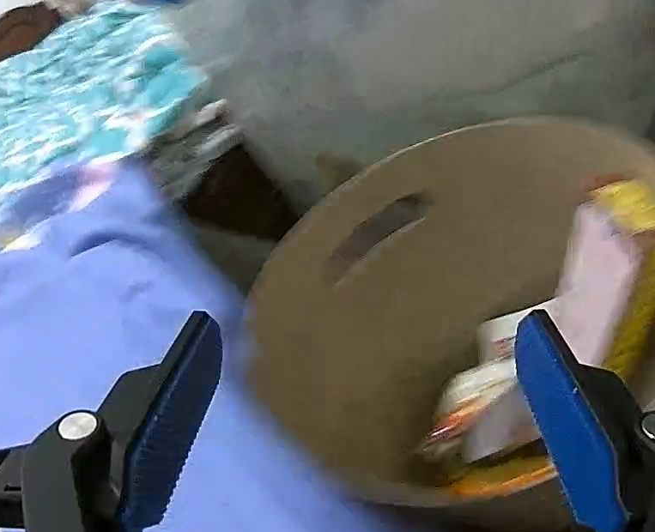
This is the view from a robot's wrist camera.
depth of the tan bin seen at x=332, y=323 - 30.4 cm.
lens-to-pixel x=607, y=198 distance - 22.4 cm.
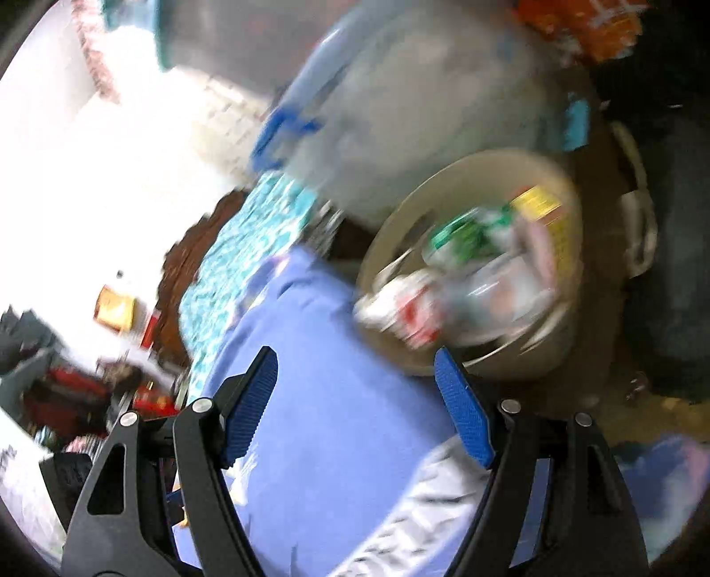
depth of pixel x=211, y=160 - 207.4 cm.
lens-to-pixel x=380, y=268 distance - 30.3 cm.
